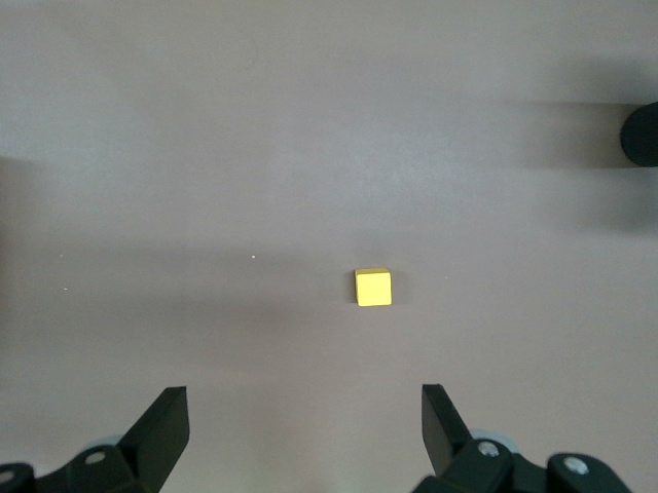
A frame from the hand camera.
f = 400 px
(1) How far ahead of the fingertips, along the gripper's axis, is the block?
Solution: 17.1 in
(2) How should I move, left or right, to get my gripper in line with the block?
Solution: right
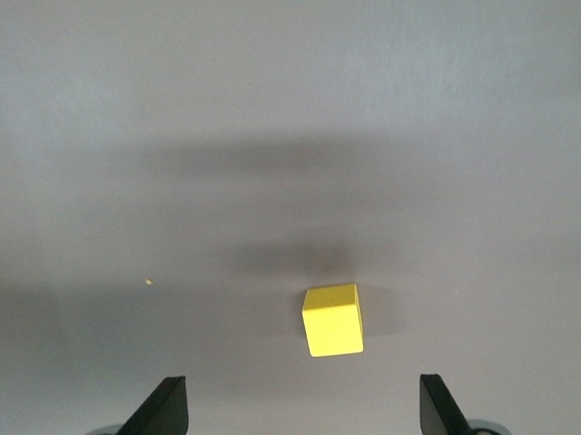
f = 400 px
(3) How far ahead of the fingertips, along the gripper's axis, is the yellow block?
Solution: 7.8 in
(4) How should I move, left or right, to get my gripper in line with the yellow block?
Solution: right
